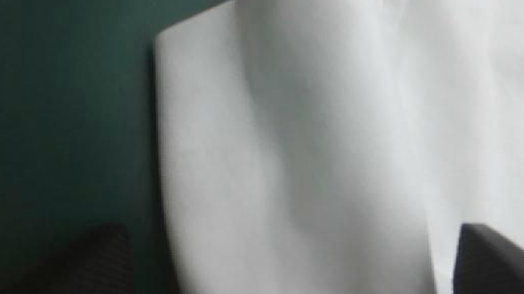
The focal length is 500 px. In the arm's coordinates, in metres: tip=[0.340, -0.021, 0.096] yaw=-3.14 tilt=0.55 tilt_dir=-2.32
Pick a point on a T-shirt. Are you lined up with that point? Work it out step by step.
T-shirt: pixel (376, 164)
Where the gripper would land: (297, 258)
Offset right in the image ≈ 0.015 m
Offset up in the image ≈ 0.023 m
Image right, in the arm's axes = (cos(yaw), sin(yaw)) = (cos(-3.14), sin(-3.14)) = (-1.000, -0.002)
Image up, in the arm's axes = (-sin(yaw), cos(yaw)) = (0.002, -1.000)
Move = offset right · image right + offset up · image up = 0.015 · (-1.000, -0.002) + 0.023 · (0.002, -1.000) = (-0.015, -0.023) m
Goal = tip + move = (0.340, -0.021) + (-0.015, -0.023) = (0.325, -0.044) m
Distance to move = √((-0.015)² + (-0.023)²) = 0.027 m
Lined up (within 0.02 m)? 0.027 ≥ 0.02, so no
